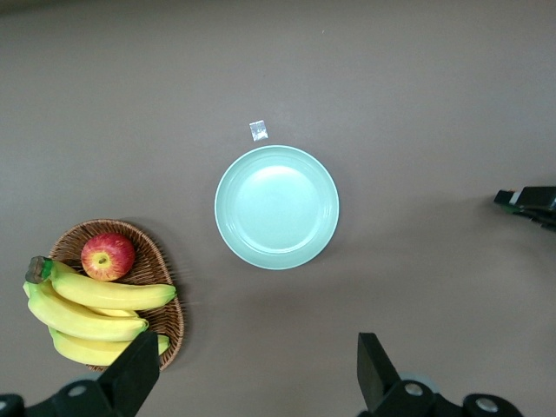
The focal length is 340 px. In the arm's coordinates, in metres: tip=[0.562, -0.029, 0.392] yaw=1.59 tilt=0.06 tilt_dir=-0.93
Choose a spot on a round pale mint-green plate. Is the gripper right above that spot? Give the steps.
Round pale mint-green plate: pixel (276, 204)
Spot straight below the gripper: (286, 221)
Error right in the picture ≈ -0.015 m
Error up in the picture ≈ 0.027 m
Picture right, in the arm's axes = (cos(yaw), sin(yaw)) = (cos(1.59), sin(1.59)) = (-0.019, 1.000)
Picture up, in the arm's axes = (-sin(yaw), cos(yaw)) = (-1.000, -0.019)
Move = error right × picture right + error up × picture up = -0.015 × (-0.019, 1.000) + 0.027 × (-1.000, -0.019) = (-0.027, -0.016) m
Goal = tip + move = (0.562, -0.029) + (-0.027, -0.016) = (0.535, -0.045) m
Distance to move = √((-0.027)² + (-0.016)²) = 0.031 m
Lined up (within 0.02 m)? 0.031 ≥ 0.02, so no
